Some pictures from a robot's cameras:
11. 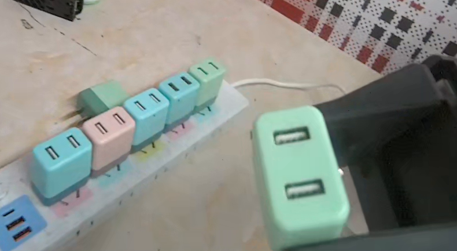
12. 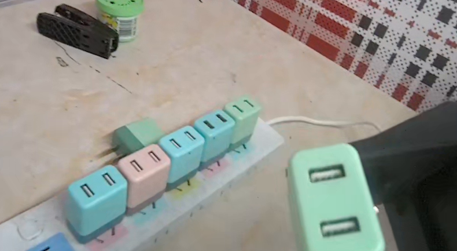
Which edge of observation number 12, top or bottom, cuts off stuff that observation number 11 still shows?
bottom
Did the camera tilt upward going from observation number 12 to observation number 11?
no
